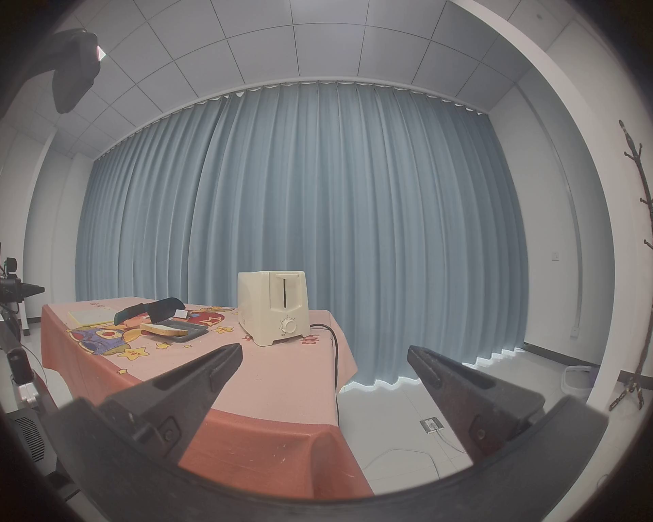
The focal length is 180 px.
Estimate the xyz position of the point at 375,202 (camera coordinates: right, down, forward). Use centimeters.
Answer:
(36.2, -42.6, 123.0)

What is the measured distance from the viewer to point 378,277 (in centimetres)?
123.1

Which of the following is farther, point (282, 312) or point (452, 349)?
point (452, 349)

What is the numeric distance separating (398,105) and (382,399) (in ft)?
8.370

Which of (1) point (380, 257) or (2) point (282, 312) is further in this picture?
(1) point (380, 257)

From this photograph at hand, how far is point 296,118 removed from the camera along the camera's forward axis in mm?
1314

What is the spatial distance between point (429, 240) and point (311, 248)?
2.899ft

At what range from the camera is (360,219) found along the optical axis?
125.5 cm

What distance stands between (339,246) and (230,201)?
0.960 metres

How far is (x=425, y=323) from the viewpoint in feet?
3.648

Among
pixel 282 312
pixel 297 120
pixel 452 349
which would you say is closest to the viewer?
pixel 282 312

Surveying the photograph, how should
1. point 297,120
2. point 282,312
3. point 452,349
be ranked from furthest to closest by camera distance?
1. point 297,120
2. point 452,349
3. point 282,312

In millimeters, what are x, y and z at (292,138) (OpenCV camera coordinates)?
(-289, -1041, 1296)

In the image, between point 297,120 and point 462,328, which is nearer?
point 462,328

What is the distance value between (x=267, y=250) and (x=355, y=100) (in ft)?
5.411

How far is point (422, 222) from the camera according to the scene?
121.7 centimetres

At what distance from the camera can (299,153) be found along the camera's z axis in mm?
1307

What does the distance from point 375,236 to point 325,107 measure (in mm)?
1321

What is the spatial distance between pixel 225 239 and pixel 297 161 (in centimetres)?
84.1

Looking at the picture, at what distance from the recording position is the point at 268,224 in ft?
4.108

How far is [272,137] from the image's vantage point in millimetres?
1293

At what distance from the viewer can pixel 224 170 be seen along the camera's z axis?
125.6 cm

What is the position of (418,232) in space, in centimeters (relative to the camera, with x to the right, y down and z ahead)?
(68.8, -21.3, 121.4)
